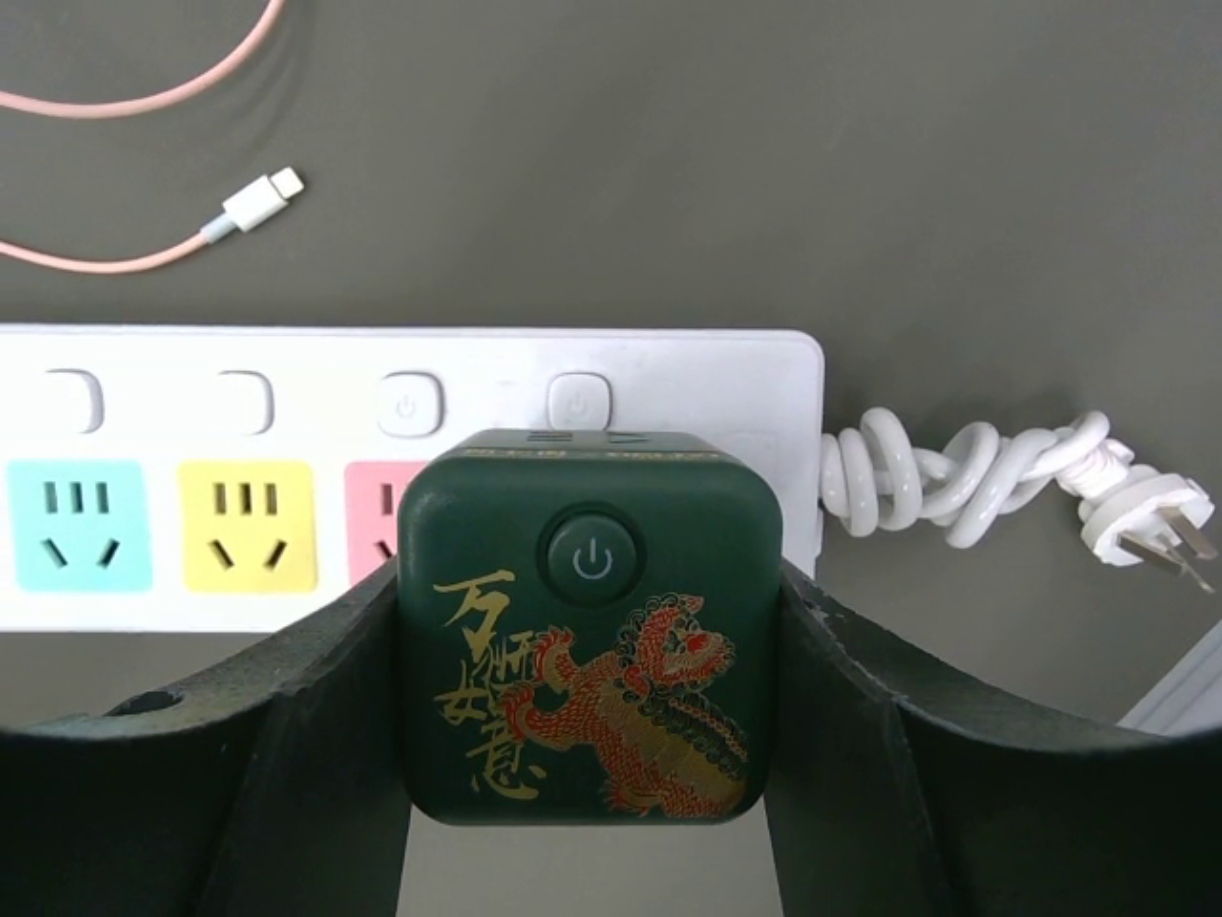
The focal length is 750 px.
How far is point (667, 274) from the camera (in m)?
0.210
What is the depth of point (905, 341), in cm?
21.4
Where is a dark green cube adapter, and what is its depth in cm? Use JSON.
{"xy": [592, 574], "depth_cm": 10.9}
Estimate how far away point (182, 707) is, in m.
0.073
